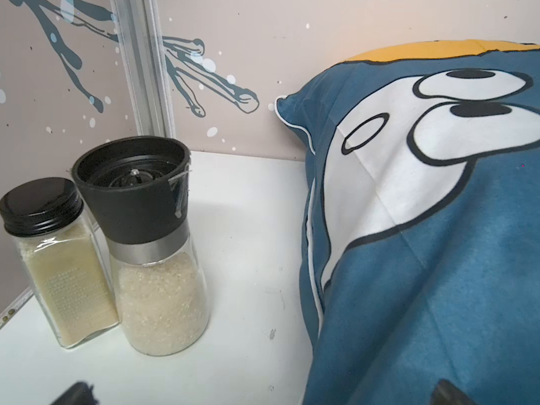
Question: Check the length of the spice jar @ (43, 210). Give it in inches. Just the number.
Answer: 4.2

Question: how far away is the spice jar @ (43, 210) from the camera in this shot
Give it in inches. Just the number.
Answer: 7.3

